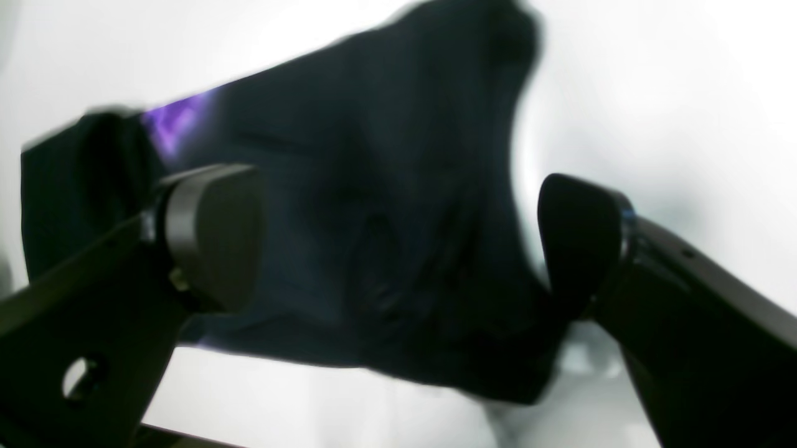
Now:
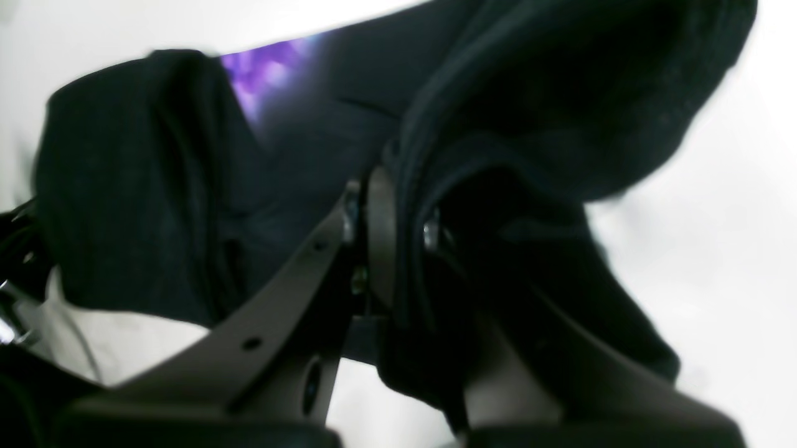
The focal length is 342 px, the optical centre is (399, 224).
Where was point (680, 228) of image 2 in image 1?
[523, 185]
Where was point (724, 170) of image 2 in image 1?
[545, 133]
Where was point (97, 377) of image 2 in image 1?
hidden
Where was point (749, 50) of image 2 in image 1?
[546, 35]
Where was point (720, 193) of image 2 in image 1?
[546, 152]
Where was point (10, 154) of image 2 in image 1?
out of view
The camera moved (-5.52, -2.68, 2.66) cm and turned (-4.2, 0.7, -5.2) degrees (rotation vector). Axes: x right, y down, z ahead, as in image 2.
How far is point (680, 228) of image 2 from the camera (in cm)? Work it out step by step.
In image 1: (523, 185)
Lens distortion: small
Without the rotation = (523, 185) rotated by (4.2, -0.7, 5.2) degrees = (524, 171)
Disparity in x = 524 - 680 = -156 px
Pixels from centre = 524 - 399 = 125 px
Depth = (focal length * move right - pixels from centre * move ahead) / disparity = (342 * (-5.52) - 125 * 2.66) / (-156) = (-1887.84 - 332.5) / (-156) = -2220.34 / (-156) = 14.2 cm
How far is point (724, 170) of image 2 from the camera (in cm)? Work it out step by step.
In image 1: (545, 133)
Lens distortion: small
Without the rotation = (545, 133) rotated by (4.2, -0.7, 5.2) degrees = (552, 120)
Disparity in x = 552 - 724 = -172 px
Pixels from centre = 552 - 399 = 153 px
Depth = (focal length * move right - pixels from centre * move ahead) / disparity = (342 * (-5.52) - 153 * 2.66) / (-172) = (-1887.84 - 406.98) / (-172) = -2294.82 / (-172) = 13.3 cm
